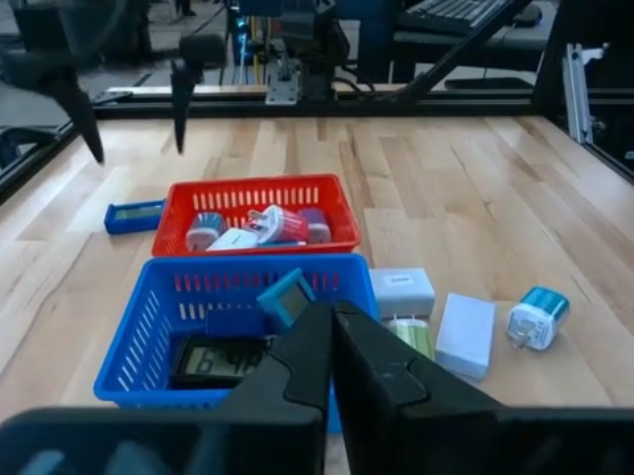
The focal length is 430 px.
Depth of the teal-and-white plug @ (538, 317) from the viewer, in cm? Roughly is fine. Answer: 30 centimetres
which one is more distant the spot at pixel (295, 158) or the spot at pixel (535, 65) Answer: the spot at pixel (535, 65)
What's the camera's distance to the spot at pixel (36, 334), in cm? Roughly is fine. Answer: 31 centimetres
How far apart, point to point, are the teal-and-white plug @ (538, 317) and the spot at pixel (414, 96), in cm? Roughly is fine. Answer: 48 centimetres
For my depth test, please say which of the spot at pixel (613, 293) and the spot at pixel (414, 96) is the farther object. Answer: the spot at pixel (414, 96)
Tell me the distance between the camera and the spot at pixel (382, 133). (Unit: cm) Roughly is fine. Answer: 63 centimetres
